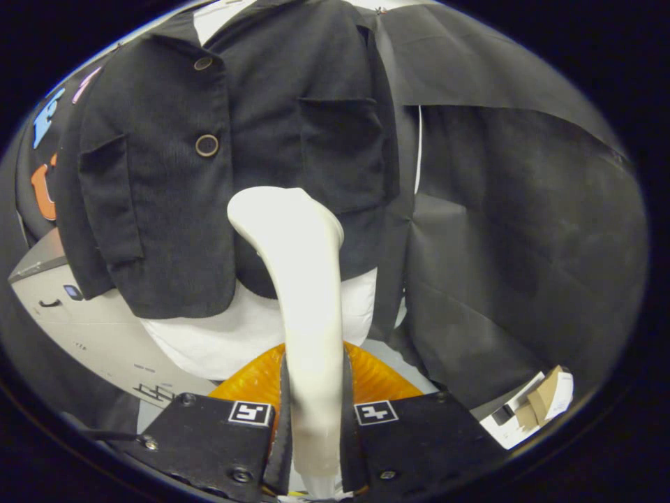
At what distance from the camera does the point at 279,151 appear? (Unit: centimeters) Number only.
17.9
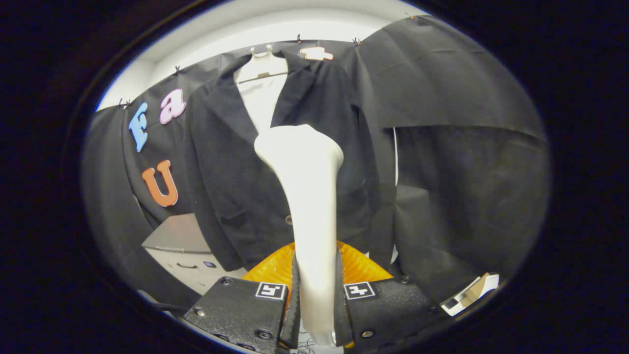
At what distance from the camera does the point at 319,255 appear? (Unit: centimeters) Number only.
10.2
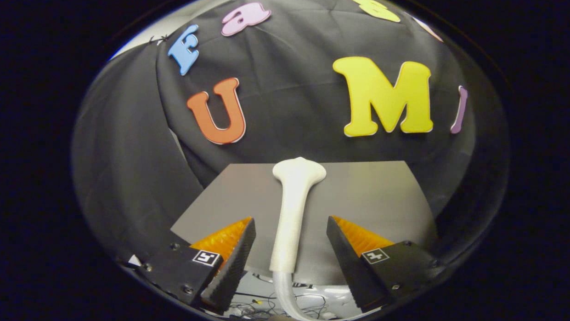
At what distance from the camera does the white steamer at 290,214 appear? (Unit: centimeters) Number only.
20.5
